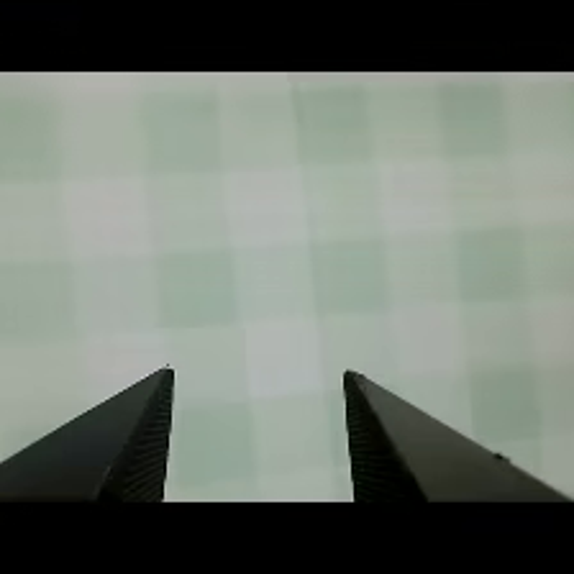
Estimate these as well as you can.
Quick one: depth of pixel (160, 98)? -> Somewhere near 30.2 cm.
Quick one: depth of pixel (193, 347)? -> Somewhere near 30.4 cm.
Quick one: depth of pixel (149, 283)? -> Somewhere near 30.1 cm.
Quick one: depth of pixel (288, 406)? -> Somewhere near 31.2 cm.
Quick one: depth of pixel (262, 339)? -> Somewhere near 31.0 cm.
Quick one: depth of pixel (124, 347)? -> Somewhere near 29.8 cm.
